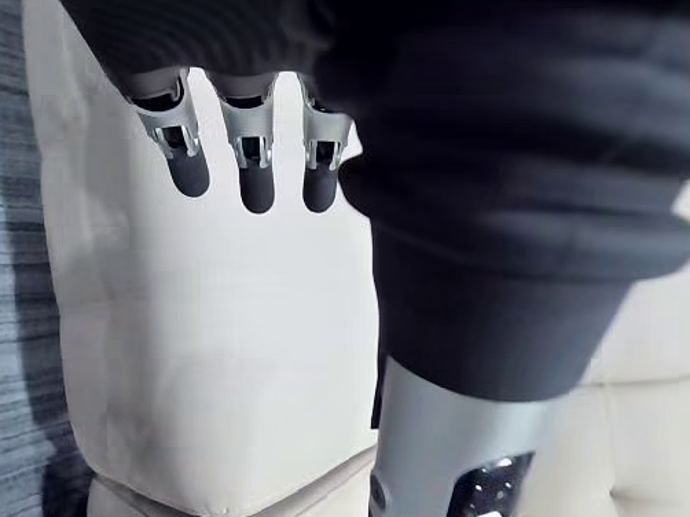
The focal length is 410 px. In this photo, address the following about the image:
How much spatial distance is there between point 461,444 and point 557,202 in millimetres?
46

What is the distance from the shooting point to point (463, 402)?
2.77 inches

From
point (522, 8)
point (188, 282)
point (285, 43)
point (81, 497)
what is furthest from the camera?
point (81, 497)

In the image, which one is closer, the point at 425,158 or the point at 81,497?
the point at 425,158

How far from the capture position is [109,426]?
42.4 centimetres

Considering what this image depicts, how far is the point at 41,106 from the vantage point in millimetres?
520

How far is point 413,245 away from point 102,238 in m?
0.432

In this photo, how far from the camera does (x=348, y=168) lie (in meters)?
0.069

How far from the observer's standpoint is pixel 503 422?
0.237ft

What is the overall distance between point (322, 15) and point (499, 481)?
8.8 centimetres

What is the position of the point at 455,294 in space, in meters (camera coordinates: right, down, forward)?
(0.017, 0.006, 0.065)

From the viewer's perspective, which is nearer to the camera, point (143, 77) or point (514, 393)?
point (514, 393)

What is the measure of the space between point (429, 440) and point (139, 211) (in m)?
0.357

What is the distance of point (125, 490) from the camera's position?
43.3cm

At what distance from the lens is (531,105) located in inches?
2.21

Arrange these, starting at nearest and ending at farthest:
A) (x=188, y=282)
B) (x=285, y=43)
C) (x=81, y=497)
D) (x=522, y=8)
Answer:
(x=522, y=8) → (x=285, y=43) → (x=188, y=282) → (x=81, y=497)

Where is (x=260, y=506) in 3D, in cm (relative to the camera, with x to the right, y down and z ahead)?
(-6.9, 20.2, 33.6)

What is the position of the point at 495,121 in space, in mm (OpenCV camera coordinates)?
(21, -19, 58)

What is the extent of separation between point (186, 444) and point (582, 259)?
0.363 metres

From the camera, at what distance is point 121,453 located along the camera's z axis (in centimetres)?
40.9

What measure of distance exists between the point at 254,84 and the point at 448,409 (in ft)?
0.312

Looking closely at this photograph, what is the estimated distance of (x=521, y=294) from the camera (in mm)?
64

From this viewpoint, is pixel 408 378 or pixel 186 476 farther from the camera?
pixel 186 476
